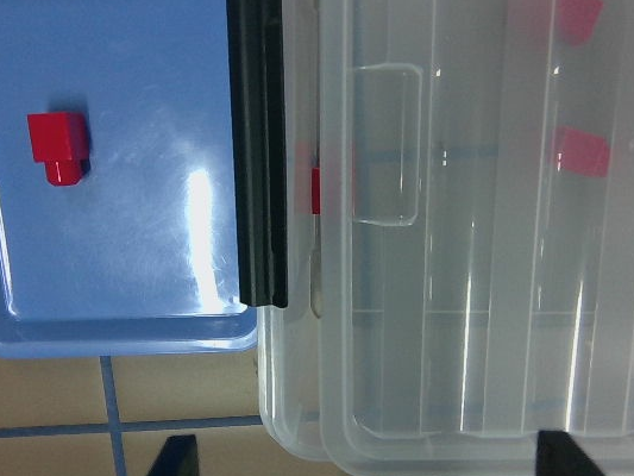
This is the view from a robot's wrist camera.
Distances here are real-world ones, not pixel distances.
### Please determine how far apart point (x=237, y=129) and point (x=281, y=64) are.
approximately 4.0 cm

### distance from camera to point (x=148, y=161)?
approximately 46.9 cm

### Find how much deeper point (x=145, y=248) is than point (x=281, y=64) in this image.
approximately 20.7 cm

